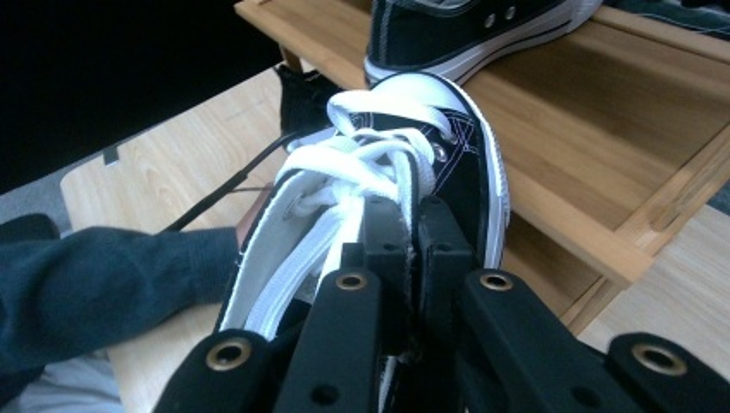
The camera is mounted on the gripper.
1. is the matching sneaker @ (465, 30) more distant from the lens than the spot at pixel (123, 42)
no
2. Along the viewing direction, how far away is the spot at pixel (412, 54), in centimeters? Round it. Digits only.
25
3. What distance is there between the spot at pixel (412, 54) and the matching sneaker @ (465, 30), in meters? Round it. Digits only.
0.04
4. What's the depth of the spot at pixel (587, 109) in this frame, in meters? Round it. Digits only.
0.26
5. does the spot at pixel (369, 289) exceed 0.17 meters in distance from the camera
no
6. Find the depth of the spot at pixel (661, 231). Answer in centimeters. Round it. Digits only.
19
